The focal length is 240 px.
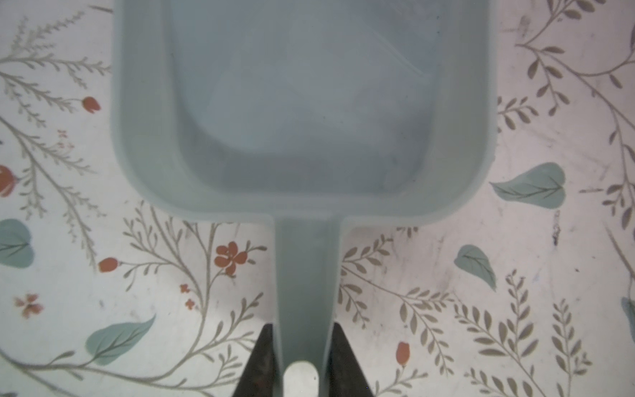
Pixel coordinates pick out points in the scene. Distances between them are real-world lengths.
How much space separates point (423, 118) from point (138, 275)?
0.14 m

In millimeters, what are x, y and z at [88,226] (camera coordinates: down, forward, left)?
(11, 95, 97)

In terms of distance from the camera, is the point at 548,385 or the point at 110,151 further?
the point at 548,385

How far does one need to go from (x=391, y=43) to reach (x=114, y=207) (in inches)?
5.11

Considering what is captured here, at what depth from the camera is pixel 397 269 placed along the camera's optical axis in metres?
0.11

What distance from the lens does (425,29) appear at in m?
0.10

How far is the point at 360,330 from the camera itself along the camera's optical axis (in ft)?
0.35

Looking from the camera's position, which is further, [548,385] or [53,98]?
[548,385]

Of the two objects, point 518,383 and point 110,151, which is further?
point 518,383

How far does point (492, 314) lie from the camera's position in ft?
0.37

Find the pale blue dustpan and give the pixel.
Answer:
[301, 97]

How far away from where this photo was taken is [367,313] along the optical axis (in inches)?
4.22

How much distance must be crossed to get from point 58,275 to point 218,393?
0.276ft

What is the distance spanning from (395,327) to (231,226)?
0.08 meters

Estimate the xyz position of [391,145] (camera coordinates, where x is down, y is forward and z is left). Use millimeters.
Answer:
(-21, 102, -30)

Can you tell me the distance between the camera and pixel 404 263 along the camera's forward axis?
0.11 meters

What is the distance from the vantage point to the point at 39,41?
0.293ft

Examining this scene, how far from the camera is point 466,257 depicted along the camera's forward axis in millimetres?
109
